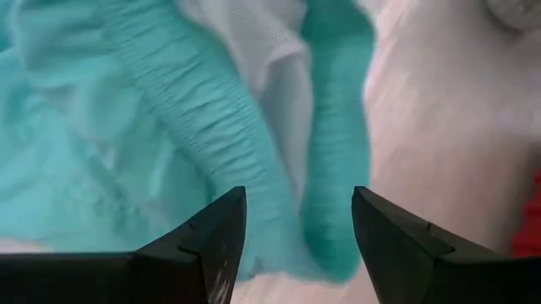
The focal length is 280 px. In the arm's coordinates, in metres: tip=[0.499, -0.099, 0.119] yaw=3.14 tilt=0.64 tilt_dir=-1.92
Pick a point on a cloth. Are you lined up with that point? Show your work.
Cloth: pixel (136, 132)
Going straight down, the gripper lands at: (265, 206)
Error right in the image ≈ -0.079 m
Error up in the image ≈ 0.044 m
Image right, in the arm's axes = (cos(yaw), sin(yaw)) = (cos(3.14), sin(3.14)) = (-1.000, 0.002)
Image up, in the arm's axes = (-sin(yaw), cos(yaw)) = (-0.002, -1.000)
Move = error right * image right + error up * image up = -0.079 * (-1.000, 0.002) + 0.044 * (-0.002, -1.000) = (0.079, -0.044) m
New position = tip + move = (0.499, -0.099) + (0.079, -0.044) = (0.578, -0.143) m
Length of the move = sqrt(0.079^2 + (-0.044)^2) = 0.090 m
Lined up (within 0.02 m)? 0.090 >= 0.02, so no
